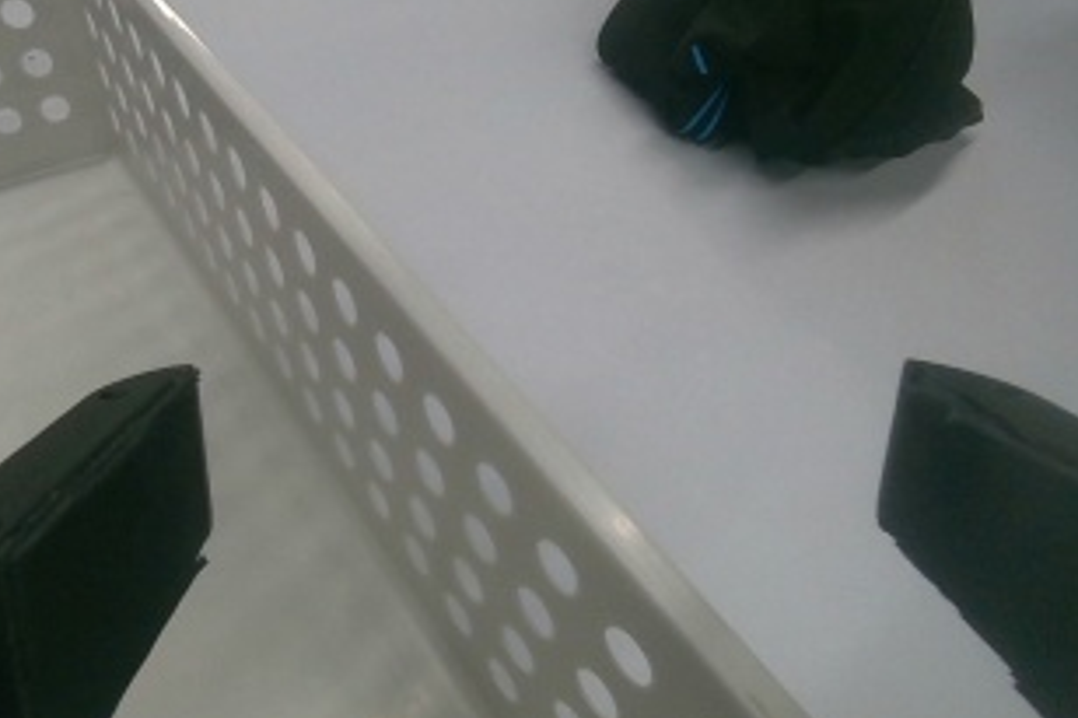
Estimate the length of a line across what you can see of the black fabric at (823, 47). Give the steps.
Actual size ≈ 13.2 cm
Edges: (600, 47), (971, 47)
Size in pixels = 971 - 600 = 371 px
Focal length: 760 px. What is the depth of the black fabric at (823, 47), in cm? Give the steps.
Depth = focal length × actual size / size in pixels = 760 × 13.2 / 371 = 27.0 cm
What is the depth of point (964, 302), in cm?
25.1
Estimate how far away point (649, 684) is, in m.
0.10
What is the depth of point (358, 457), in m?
0.17
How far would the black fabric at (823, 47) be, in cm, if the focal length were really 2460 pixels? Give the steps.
Depth = focal length × actual size / size in pixels = 2460 × 13.2 / 371 = 87.5 cm
